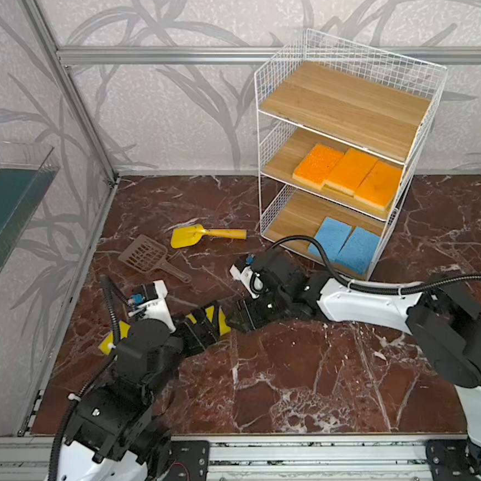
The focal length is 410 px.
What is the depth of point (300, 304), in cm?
69.4
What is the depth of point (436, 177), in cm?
123.9
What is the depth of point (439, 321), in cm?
51.4
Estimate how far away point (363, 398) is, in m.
0.83
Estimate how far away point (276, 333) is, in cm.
91.9
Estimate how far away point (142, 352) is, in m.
0.54
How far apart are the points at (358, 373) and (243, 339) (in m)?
0.26
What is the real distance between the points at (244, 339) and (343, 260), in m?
0.31
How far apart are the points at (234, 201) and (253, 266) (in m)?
0.45
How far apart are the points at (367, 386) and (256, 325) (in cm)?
27.5
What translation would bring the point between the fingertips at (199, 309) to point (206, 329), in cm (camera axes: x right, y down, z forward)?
3.0, 1.0, -9.3
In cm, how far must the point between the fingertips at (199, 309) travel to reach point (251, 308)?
9.9
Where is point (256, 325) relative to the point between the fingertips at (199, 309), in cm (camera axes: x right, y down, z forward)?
10.6, 3.6, 1.8
